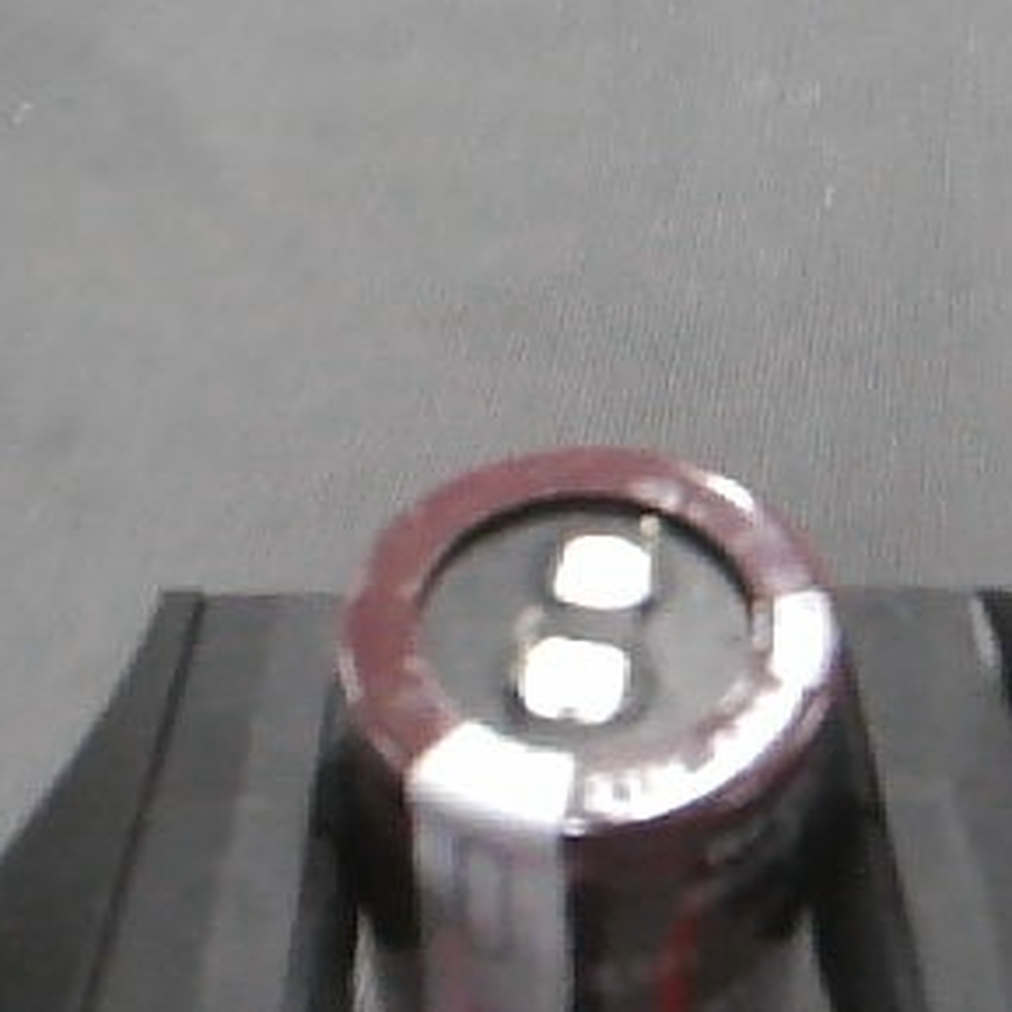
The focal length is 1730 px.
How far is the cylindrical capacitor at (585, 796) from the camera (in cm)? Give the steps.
Actual span ≈ 2.5 cm
Edge pixels: (358, 796), (814, 796)
Span in the image = 814 - 358 = 456 px
Distance = focal length * actual span / span in the image = 1730 * 2.5 / 456 = 9.5 cm
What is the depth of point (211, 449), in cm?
47.6
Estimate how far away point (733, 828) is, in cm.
9.2
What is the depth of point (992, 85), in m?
0.586
